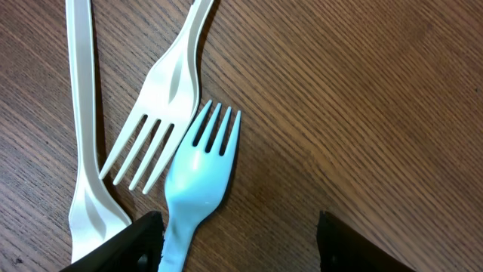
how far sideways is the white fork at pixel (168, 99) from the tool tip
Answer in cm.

left by 3.3

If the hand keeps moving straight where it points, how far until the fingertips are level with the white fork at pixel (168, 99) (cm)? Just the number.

3.7

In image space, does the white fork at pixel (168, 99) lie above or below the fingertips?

above

